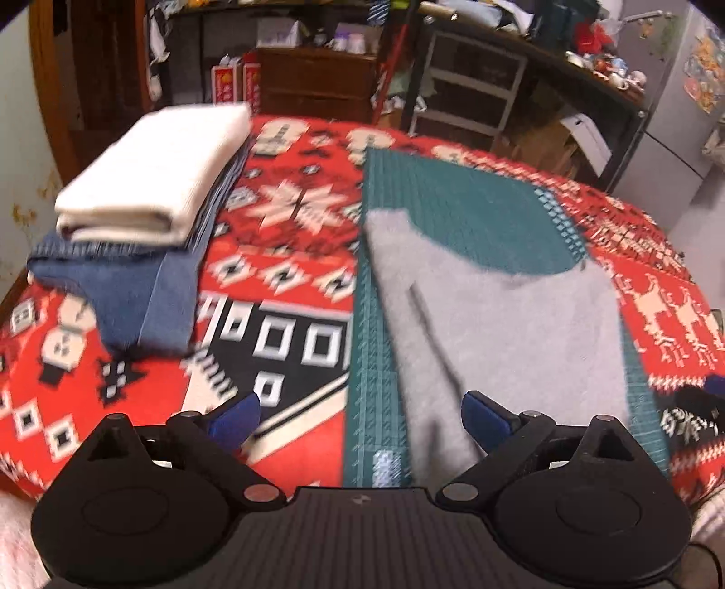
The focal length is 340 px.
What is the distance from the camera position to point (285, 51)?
104.8 centimetres

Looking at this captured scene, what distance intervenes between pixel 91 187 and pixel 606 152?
1.649 meters

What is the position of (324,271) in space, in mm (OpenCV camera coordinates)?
(-31, -37, 276)

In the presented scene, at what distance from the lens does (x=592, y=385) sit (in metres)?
0.216

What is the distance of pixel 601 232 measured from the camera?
41.5 cm

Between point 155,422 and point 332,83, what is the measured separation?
141.9cm

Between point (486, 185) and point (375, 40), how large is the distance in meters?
1.113

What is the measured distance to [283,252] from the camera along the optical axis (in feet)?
0.929

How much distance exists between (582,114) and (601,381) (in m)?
1.379

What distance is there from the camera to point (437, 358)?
8.44 inches

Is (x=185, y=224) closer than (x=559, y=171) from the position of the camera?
Yes

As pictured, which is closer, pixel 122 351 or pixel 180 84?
pixel 122 351

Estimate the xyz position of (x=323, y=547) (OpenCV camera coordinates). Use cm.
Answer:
(-0.7, 3.9, 4.7)

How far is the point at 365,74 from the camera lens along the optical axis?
1.103 m

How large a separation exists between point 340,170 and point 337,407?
293mm

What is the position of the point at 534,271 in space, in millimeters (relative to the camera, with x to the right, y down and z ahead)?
(179, -47, 318)

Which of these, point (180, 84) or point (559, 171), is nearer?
point (559, 171)

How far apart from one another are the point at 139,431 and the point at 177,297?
0.147m

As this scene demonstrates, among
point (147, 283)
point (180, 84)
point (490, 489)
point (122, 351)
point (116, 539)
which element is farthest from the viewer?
point (180, 84)

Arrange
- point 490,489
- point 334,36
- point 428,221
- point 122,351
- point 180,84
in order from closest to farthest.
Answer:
point 490,489
point 122,351
point 428,221
point 334,36
point 180,84

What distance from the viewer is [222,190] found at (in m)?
0.297

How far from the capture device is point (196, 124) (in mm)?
280

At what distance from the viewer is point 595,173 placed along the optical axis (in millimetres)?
1141
